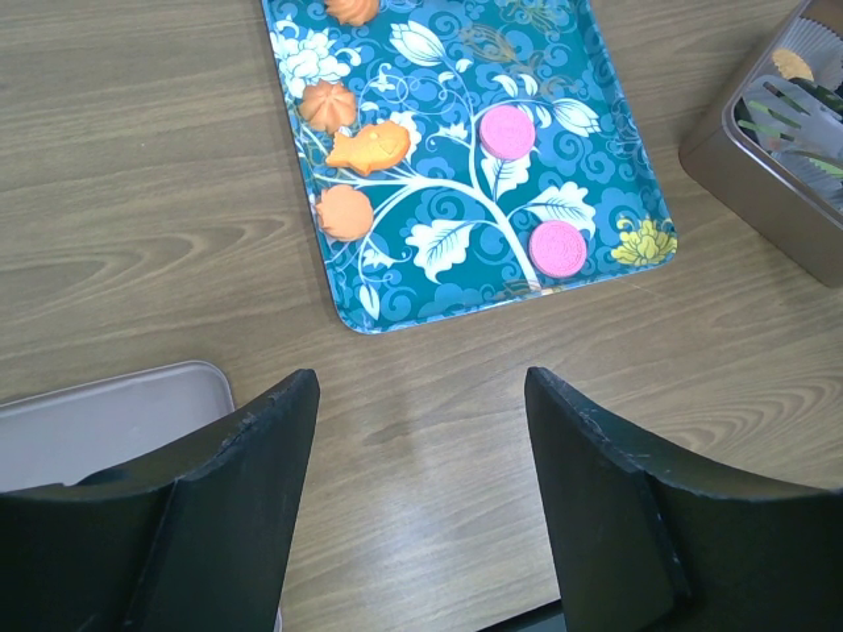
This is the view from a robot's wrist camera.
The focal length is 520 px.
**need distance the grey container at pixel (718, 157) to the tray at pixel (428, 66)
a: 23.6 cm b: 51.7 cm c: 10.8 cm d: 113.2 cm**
a

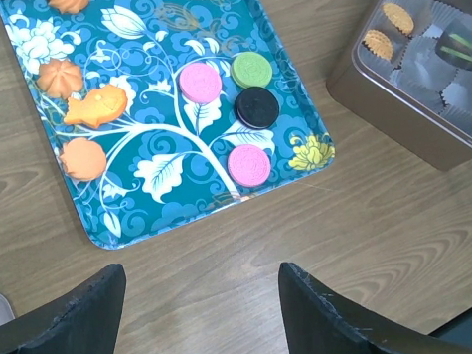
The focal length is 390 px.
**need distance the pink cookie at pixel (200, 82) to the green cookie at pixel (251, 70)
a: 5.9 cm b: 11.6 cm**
a

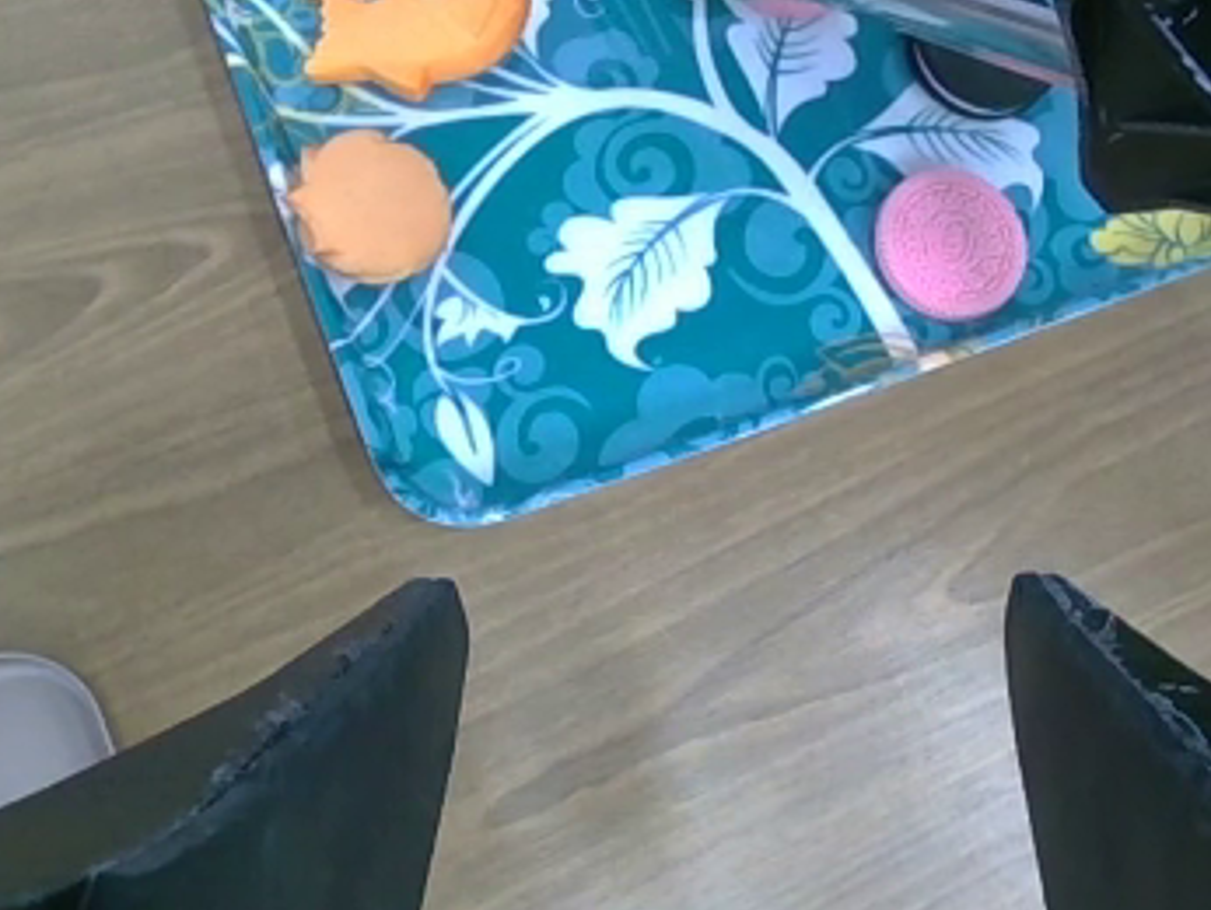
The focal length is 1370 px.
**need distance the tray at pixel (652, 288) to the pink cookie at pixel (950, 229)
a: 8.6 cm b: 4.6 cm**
a

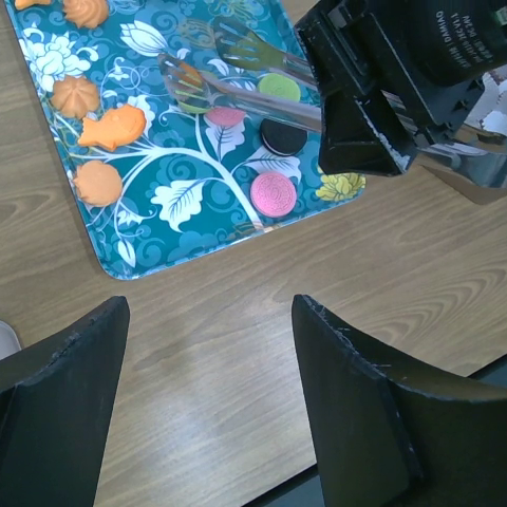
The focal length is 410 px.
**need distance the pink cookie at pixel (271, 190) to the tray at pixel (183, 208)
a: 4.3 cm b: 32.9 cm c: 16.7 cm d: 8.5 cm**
d

